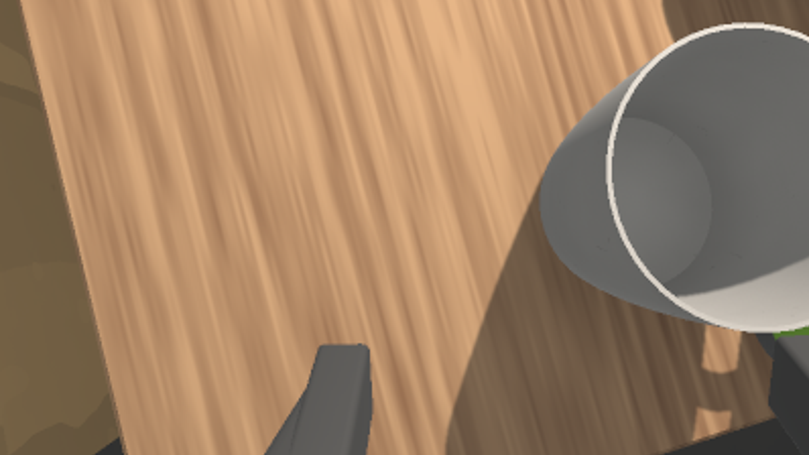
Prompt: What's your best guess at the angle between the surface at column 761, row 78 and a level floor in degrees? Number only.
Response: 88

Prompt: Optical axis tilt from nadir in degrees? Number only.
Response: 4

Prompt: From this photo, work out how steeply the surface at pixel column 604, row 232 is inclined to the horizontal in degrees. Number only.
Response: 89

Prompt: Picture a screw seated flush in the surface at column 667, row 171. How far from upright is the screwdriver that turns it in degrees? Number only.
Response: 0

